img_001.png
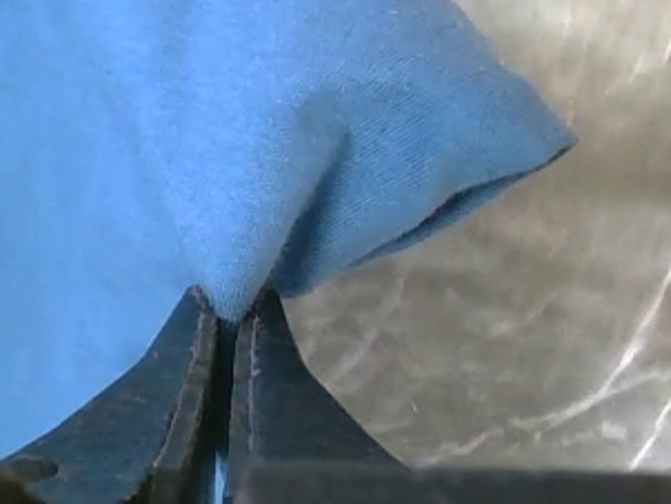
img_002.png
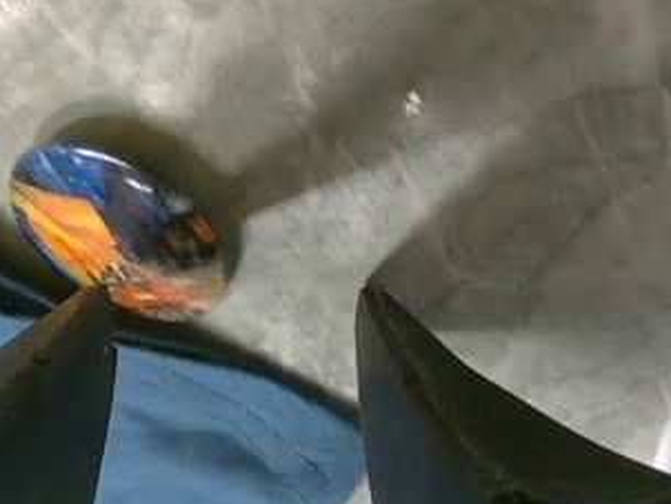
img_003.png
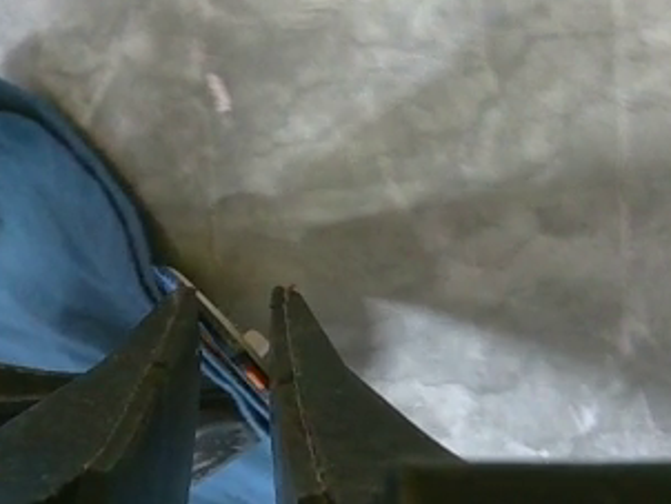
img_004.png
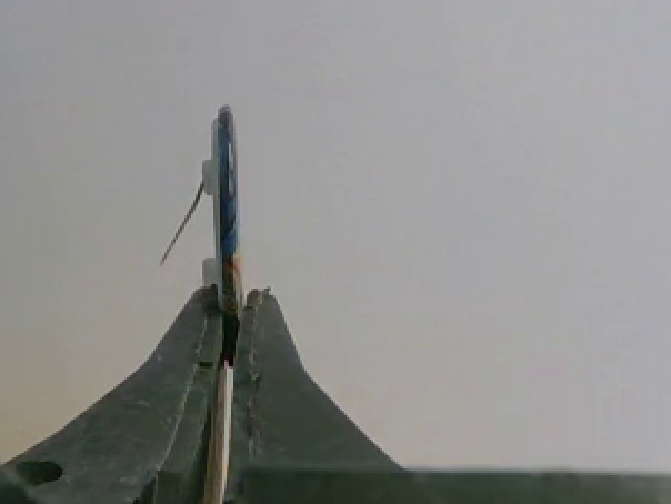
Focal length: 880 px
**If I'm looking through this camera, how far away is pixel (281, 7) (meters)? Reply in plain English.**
It's 0.592 metres away.

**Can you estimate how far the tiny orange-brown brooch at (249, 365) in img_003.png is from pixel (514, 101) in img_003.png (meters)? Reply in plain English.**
Around 0.083 metres.

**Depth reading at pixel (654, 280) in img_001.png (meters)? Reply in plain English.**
Close to 0.297 metres.

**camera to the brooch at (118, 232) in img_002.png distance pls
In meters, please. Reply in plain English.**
About 0.149 metres from the camera.

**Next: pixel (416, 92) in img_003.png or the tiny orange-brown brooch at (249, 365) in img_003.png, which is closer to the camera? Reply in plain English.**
The closer one is pixel (416, 92) in img_003.png.

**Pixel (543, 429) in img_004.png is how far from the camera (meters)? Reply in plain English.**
0.670 metres, roughly.

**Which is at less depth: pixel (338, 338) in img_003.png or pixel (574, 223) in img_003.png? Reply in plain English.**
Pretty sure it's pixel (574, 223) in img_003.png.

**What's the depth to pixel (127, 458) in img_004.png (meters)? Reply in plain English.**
About 0.078 metres.

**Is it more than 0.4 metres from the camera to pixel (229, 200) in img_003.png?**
No.

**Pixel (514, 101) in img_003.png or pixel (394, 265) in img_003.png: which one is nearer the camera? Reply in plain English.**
Pixel (514, 101) in img_003.png sits closer.

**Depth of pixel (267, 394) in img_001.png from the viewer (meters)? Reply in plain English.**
Looks like 0.097 metres.

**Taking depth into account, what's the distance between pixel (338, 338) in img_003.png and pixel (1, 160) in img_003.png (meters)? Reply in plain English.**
Best guess: 0.087 metres.

